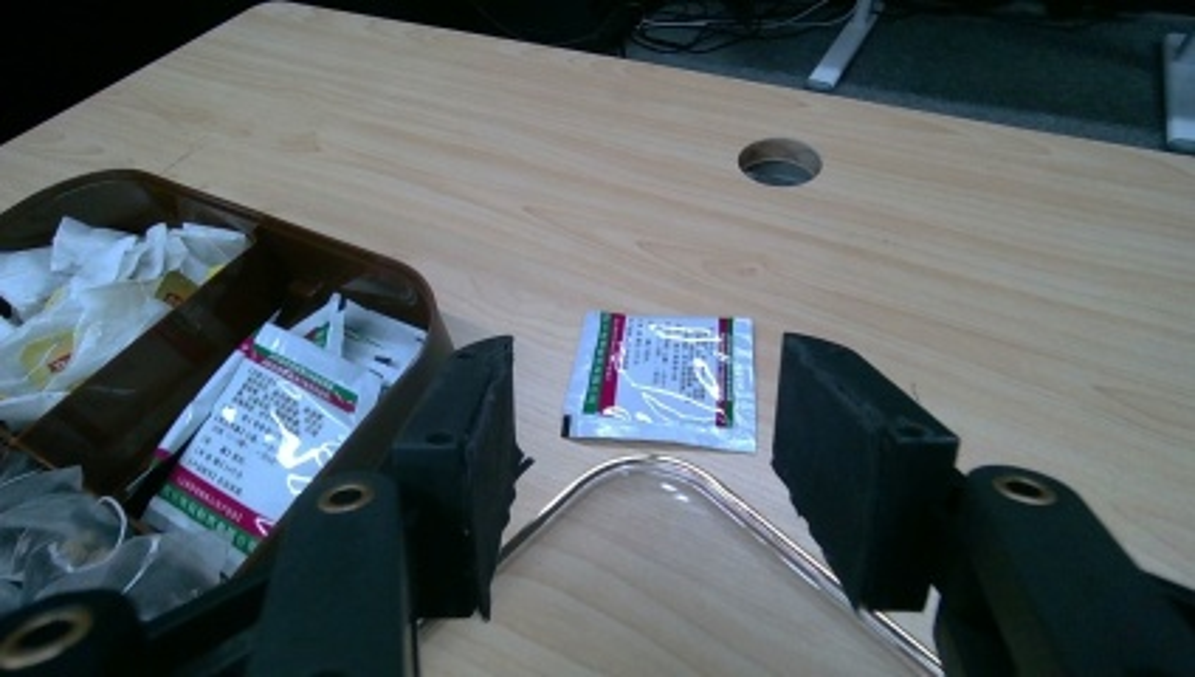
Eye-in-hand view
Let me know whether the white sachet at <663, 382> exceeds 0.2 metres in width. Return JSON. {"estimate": false}
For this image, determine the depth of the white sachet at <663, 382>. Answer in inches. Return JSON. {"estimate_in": 10.9}
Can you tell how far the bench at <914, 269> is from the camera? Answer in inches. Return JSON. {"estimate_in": 12.3}
